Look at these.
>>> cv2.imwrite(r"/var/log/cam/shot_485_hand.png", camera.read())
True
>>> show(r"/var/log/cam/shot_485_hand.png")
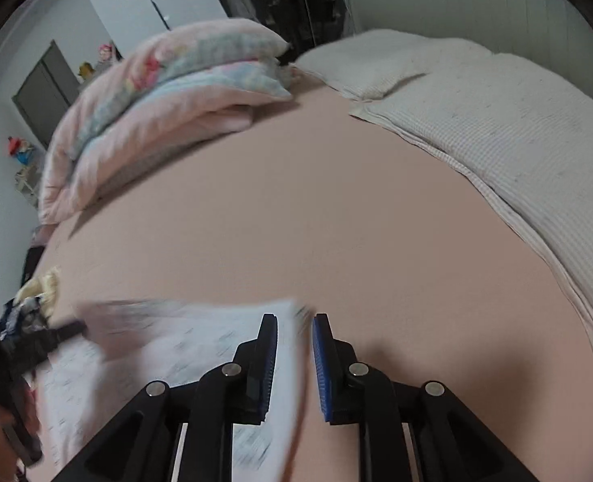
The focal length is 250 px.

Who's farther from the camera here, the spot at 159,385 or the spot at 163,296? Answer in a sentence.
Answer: Comparing the spot at 163,296 and the spot at 159,385, the more distant object is the spot at 163,296.
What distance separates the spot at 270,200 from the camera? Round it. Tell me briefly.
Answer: The depth at the spot at 270,200 is 31 cm.
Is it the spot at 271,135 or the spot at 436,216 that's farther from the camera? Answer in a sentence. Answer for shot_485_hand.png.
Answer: Depth comparison of the spot at 271,135 and the spot at 436,216: the farther is the spot at 271,135.
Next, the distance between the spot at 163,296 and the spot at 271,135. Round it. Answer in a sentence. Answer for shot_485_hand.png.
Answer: The spot at 271,135 lies at a distance from the spot at 163,296 of about 33 cm.
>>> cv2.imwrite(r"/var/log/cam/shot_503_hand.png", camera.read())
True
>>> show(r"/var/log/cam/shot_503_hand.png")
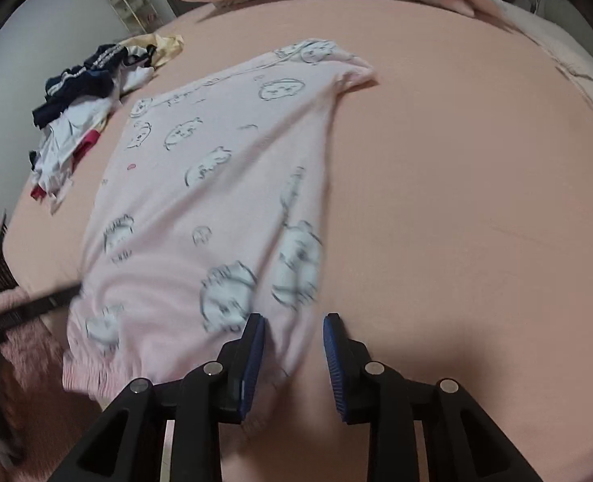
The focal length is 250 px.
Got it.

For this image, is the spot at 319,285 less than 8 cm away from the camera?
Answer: no
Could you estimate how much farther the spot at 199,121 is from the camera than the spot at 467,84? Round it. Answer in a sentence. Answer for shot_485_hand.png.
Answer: The spot at 199,121 is more remote from the camera than the spot at 467,84 by 24 cm.
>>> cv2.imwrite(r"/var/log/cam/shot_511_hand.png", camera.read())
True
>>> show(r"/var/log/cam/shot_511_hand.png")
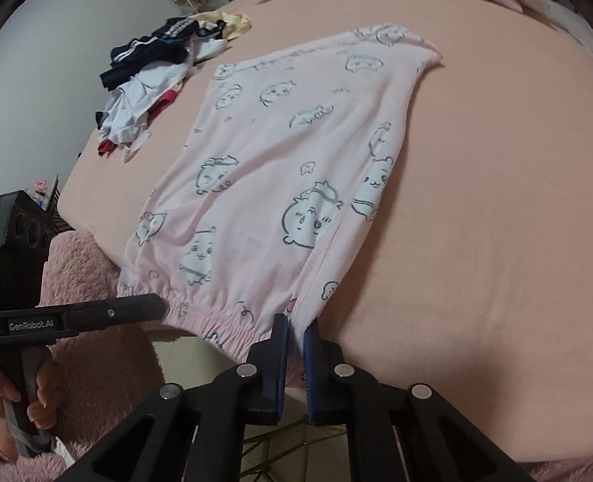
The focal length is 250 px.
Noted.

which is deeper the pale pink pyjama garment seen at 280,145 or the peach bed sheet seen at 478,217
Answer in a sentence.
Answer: Comparing the peach bed sheet seen at 478,217 and the pale pink pyjama garment seen at 280,145, the more distant object is the pale pink pyjama garment.
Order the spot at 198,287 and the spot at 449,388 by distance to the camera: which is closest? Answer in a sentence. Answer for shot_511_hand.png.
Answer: Depth-wise, of the spot at 198,287 and the spot at 449,388, the nearer is the spot at 449,388.
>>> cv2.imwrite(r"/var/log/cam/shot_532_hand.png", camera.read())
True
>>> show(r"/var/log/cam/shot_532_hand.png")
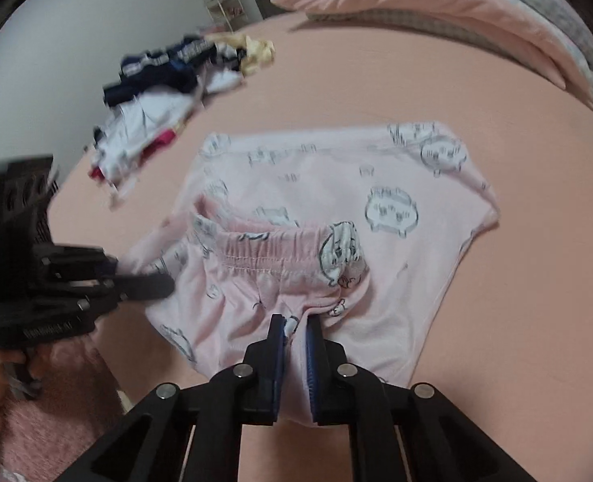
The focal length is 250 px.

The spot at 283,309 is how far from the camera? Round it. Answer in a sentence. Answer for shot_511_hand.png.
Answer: From the look of it, the spot at 283,309 is 13 cm from the camera.
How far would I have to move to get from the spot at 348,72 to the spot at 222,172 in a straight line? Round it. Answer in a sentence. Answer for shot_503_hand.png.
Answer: Going straight from the spot at 348,72 to the spot at 222,172 covers 15 cm.
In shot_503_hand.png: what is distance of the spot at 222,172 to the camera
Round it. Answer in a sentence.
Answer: The distance from the camera to the spot at 222,172 is 16 cm.
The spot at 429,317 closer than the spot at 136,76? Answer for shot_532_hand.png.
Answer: yes
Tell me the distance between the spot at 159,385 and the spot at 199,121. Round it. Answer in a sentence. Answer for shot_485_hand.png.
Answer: A string stretched from the spot at 159,385 to the spot at 199,121 would measure 62 cm.
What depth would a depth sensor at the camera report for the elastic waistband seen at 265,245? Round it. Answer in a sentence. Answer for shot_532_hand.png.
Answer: The estimated depth of the elastic waistband seen at 265,245 from the camera is 12 cm.
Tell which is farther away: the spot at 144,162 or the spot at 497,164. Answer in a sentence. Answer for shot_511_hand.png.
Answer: Measured from the camera, the farther of the spot at 144,162 and the spot at 497,164 is the spot at 144,162.
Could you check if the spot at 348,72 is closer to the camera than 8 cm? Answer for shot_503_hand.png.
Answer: no
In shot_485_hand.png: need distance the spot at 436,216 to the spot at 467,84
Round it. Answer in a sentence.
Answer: Taking depth into account, the spot at 436,216 and the spot at 467,84 are 31 cm apart.
